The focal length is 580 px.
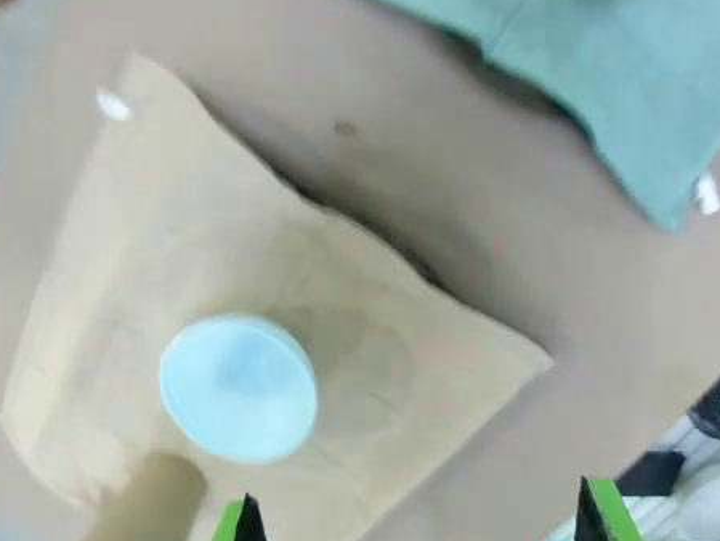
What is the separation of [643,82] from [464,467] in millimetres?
331

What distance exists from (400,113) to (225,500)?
36.5cm

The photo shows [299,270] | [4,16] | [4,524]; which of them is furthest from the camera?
[4,16]

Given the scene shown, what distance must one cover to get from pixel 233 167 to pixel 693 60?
0.317 meters

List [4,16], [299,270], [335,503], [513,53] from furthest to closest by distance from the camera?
[4,16]
[335,503]
[299,270]
[513,53]

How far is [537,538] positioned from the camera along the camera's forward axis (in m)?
0.484

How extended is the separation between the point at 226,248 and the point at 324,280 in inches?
2.87

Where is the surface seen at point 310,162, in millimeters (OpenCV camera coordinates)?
(-34, -73, 389)

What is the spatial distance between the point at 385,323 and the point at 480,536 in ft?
0.785

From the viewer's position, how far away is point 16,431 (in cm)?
50.2

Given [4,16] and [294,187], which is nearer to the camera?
[294,187]

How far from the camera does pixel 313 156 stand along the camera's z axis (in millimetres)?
388

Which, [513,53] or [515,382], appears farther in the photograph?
[515,382]

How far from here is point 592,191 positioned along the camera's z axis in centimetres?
37.5

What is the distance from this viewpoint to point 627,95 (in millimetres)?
343

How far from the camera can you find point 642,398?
42.4 centimetres

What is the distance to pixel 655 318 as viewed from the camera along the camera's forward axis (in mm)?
400

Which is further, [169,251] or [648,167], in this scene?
[169,251]

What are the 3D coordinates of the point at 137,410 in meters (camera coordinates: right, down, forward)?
(-0.193, 0.117, 0.466)

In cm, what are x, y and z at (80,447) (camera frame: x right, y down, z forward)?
(-26.2, 16.0, 48.3)

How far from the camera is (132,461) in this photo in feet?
1.594

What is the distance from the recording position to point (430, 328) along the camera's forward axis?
40.6 cm

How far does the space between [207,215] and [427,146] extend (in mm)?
157
